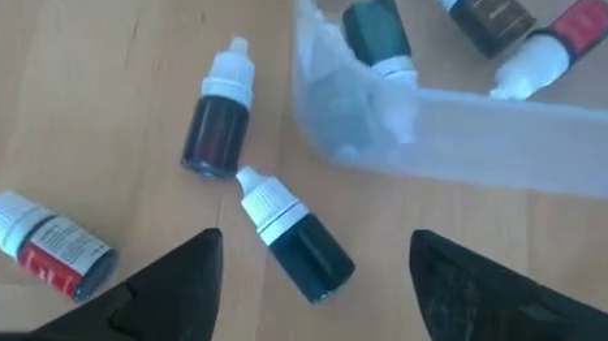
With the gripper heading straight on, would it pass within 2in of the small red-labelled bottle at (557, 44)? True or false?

False.

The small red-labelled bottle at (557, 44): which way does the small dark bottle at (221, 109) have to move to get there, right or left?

right

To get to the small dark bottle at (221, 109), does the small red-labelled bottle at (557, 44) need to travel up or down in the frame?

down

